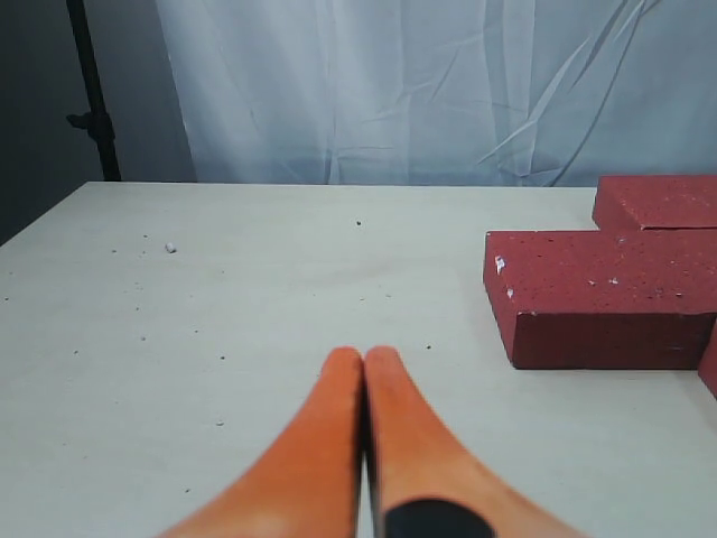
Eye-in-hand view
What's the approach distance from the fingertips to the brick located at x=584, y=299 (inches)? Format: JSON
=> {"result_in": 9.7}
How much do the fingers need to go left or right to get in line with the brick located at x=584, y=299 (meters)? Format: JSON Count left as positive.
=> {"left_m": -0.156}
